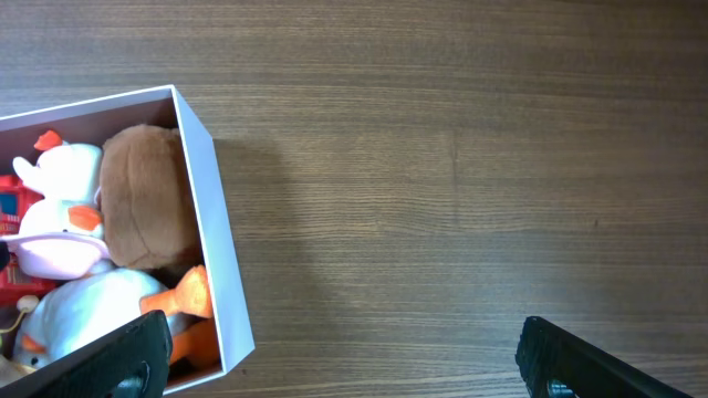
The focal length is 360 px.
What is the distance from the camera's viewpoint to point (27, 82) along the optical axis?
33.1 cm

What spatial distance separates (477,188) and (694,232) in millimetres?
217

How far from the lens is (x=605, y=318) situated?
0.32 metres

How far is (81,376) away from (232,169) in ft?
0.90

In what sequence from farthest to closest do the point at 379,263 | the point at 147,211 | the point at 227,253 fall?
1. the point at 379,263
2. the point at 227,253
3. the point at 147,211

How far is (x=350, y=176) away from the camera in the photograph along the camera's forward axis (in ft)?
1.09

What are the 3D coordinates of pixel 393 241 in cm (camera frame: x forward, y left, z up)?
(32.0, -3.8, -3.9)

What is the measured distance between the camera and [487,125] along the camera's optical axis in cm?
35.5

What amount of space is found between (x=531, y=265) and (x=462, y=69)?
0.20 m

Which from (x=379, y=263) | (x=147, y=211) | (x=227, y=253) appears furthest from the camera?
(x=379, y=263)

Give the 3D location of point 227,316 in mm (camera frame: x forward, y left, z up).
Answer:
(230, 79, -77)

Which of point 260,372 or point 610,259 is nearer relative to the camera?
point 260,372

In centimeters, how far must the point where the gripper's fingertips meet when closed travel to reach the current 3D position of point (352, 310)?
21.6

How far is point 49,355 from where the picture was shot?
8.94 inches

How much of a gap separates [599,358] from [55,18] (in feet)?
1.60

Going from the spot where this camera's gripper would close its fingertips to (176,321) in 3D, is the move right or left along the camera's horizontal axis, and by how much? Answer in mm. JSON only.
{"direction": "left", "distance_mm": 116}

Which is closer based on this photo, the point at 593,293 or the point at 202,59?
the point at 593,293

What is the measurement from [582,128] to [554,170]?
5.9 cm

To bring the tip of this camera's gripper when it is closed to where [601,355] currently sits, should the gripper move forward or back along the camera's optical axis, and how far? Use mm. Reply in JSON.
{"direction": "back", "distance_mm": 24}

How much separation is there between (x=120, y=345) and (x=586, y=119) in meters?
0.43

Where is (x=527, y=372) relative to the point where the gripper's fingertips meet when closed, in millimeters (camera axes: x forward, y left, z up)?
(-3, -46, -10)

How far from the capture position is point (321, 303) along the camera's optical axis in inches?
11.89

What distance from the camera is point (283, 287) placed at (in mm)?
303

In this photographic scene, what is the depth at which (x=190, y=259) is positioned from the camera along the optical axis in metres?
0.25

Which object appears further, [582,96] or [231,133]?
[582,96]

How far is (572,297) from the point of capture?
1.048ft

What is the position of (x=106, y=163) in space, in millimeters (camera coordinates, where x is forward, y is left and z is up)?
(235, 161, 23)
